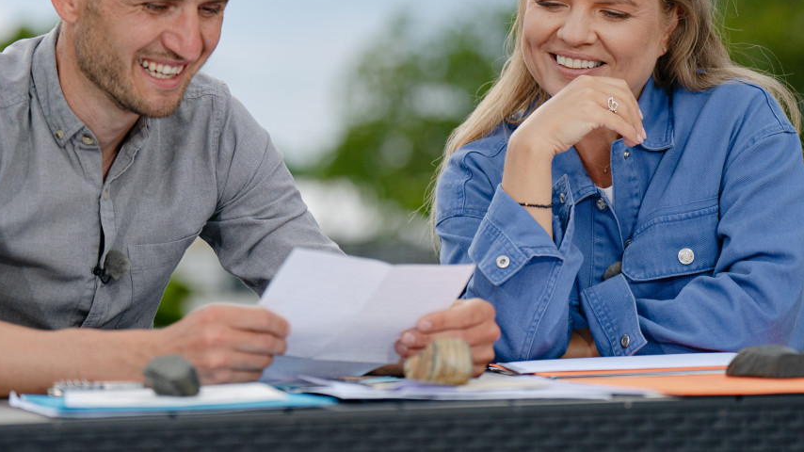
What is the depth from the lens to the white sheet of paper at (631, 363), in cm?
392.3
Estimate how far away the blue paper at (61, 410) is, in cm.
365.3
